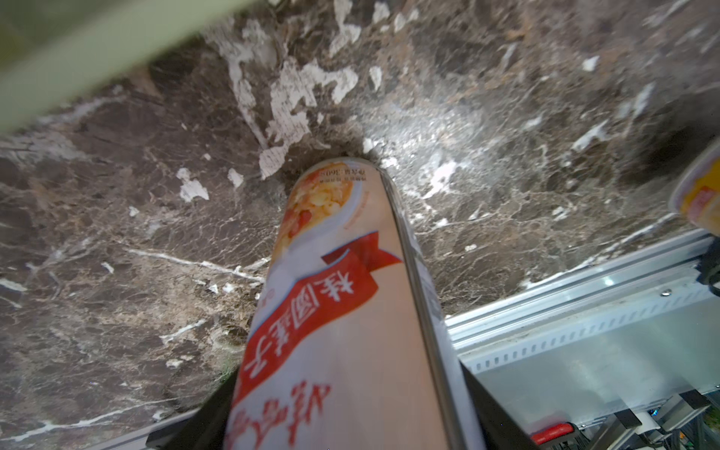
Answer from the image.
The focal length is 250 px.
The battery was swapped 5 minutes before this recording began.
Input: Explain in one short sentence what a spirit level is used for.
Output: A spirit level is used to check whether a surface is perfectly horizontal or vertical.
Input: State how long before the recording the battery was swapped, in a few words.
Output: 5 minutes
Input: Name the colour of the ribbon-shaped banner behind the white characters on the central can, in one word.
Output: red
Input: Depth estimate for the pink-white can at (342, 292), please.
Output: About 7.1 centimeters
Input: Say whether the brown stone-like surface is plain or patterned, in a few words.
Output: patterned, with pale veins
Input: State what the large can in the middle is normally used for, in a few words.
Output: holding food or drink
